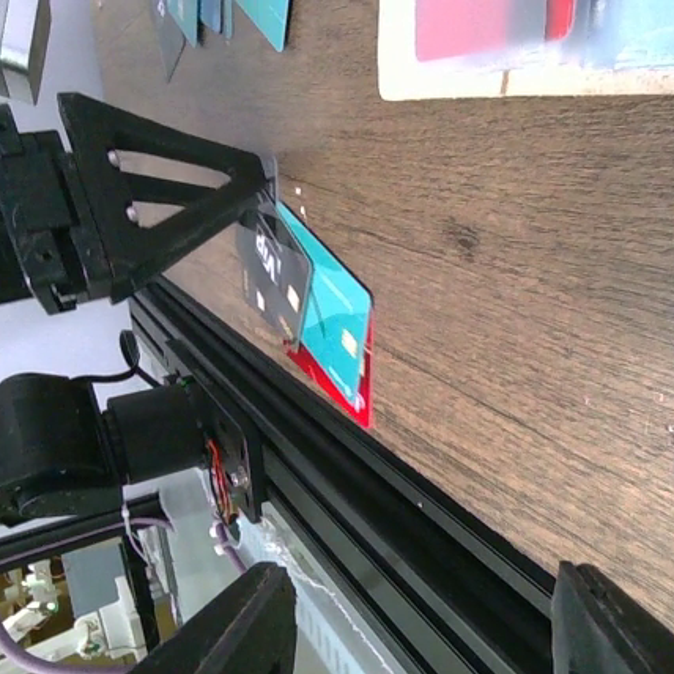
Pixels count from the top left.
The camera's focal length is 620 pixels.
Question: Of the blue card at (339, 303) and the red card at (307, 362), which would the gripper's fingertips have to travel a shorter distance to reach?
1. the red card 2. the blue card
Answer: 2

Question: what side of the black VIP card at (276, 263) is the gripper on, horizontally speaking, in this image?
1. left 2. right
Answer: 2

